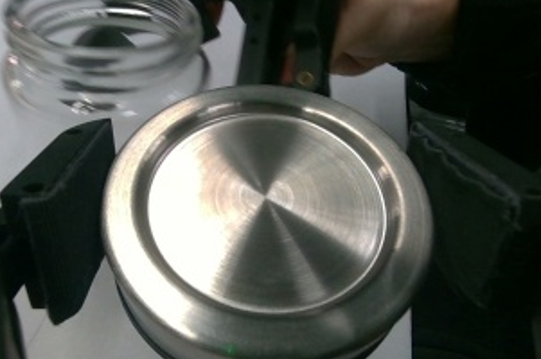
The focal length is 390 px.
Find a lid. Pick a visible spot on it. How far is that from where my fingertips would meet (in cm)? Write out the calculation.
Where the fingertips would meet: at (252, 164), depth ≈ 10.8 cm
Lid: at (268, 218), depth ≈ 7.7 cm
Forward = object depth - fingertip depth = 7.7 - 10.8 = -3.1 cm
Right of the fingertips ≈ 0.2 cm
Down from the fingertips ≈ 1.2 cm
Distance = sqrt(forward^2 + right^2 + down^2) = sqrt((-3.1)^2 + 0.2^2 + 1.2^2) = 3.3 cm
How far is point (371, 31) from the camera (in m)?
0.190
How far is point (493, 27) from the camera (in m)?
0.222
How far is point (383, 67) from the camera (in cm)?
39.1
